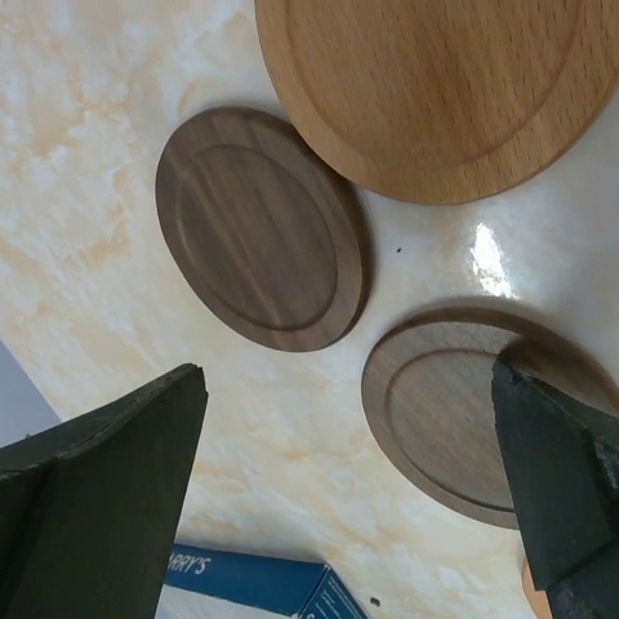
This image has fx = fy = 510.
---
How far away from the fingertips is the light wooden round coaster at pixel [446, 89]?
81 millimeters

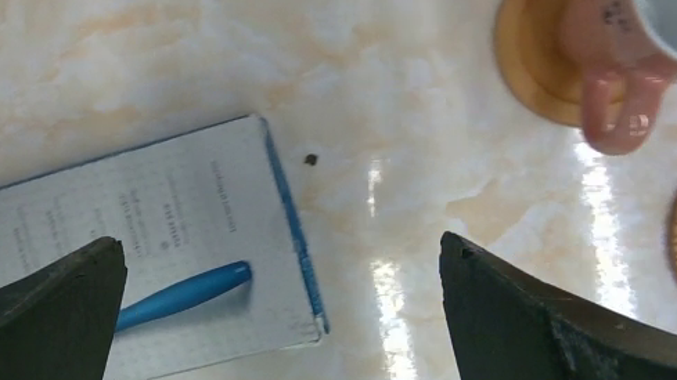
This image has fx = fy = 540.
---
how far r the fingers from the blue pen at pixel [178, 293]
126 millimeters

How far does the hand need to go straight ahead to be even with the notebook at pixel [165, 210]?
75 millimeters

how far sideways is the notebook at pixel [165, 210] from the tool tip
left by 55 millimeters

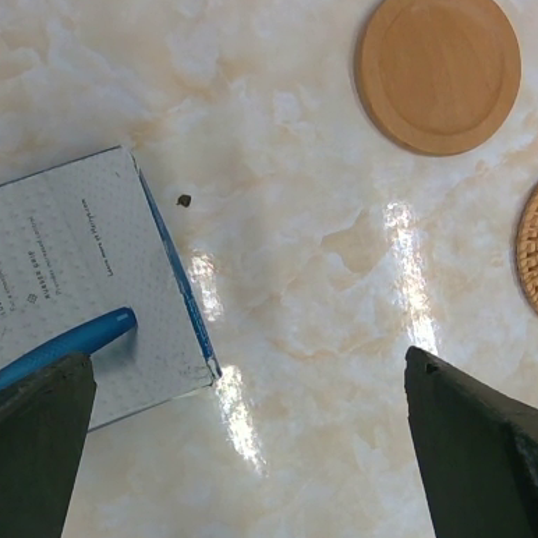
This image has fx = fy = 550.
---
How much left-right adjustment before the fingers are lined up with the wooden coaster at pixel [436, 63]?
right by 98 millimeters

